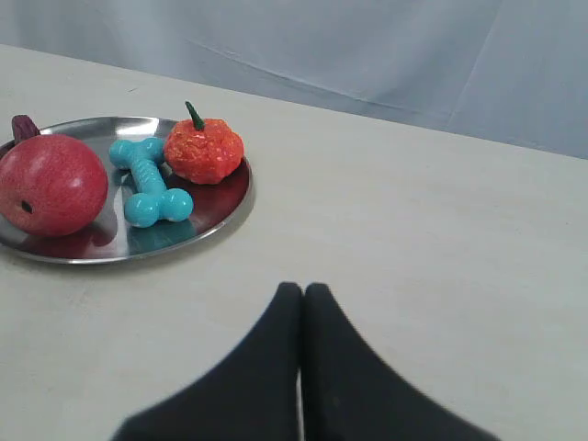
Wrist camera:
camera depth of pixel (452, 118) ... 87.4 centimeters.
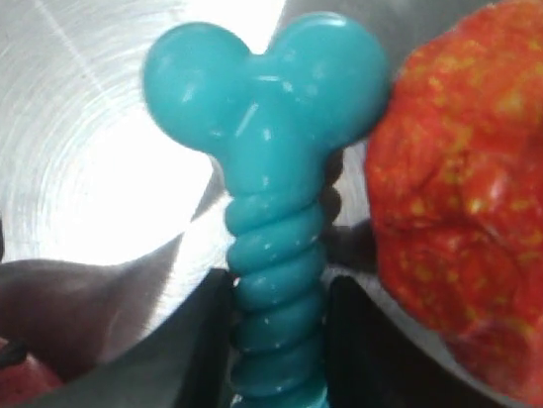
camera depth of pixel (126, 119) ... 13.2 centimeters.
